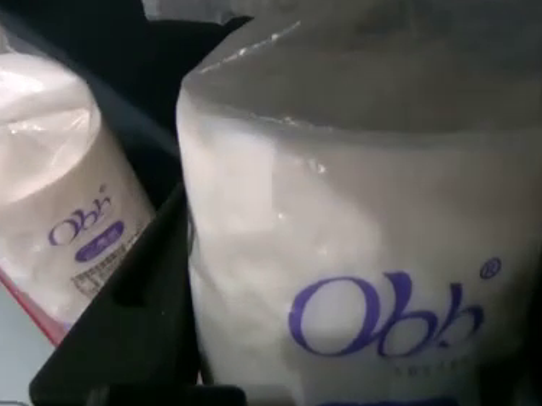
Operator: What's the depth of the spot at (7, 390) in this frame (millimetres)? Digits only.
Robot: 1309
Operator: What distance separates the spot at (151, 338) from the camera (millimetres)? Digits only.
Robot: 80
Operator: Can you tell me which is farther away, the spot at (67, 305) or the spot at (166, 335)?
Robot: spot at (67, 305)
